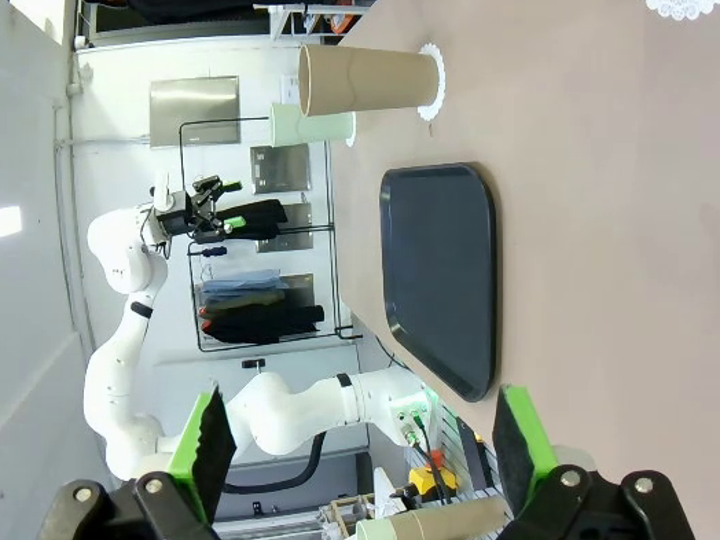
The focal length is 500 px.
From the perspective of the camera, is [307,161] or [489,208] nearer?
[489,208]

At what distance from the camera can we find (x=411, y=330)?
2.414 ft

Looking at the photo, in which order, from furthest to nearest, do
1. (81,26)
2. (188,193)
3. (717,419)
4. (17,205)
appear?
(81,26) > (17,205) > (188,193) > (717,419)

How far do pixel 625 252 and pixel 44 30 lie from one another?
4.51 metres

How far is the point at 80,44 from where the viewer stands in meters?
3.64

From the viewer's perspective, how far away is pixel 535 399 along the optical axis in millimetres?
434

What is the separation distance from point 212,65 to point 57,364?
279.2 cm

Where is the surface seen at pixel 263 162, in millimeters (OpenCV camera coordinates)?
(-836, -923, 4181)

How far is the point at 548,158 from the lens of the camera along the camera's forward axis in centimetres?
37.9

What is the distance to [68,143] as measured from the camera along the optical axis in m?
3.61

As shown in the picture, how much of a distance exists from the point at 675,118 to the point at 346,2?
123.75 inches

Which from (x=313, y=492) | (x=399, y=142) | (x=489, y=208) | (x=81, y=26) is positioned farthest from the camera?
(x=313, y=492)

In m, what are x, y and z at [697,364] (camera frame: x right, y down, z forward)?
(0.203, 0.058, 0.249)

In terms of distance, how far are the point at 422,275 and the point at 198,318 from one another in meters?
3.79

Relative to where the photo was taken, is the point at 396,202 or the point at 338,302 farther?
the point at 338,302

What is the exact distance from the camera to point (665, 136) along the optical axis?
0.26 metres

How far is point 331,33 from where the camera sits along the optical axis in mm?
3335

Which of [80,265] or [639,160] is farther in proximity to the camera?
[80,265]

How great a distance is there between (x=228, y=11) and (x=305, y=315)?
264.6cm

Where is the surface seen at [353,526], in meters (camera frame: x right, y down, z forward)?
(-0.041, 1.836, 3.244)

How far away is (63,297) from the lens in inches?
139.15

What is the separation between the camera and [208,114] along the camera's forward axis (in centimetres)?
401.4

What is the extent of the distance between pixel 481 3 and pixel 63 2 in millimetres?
4295
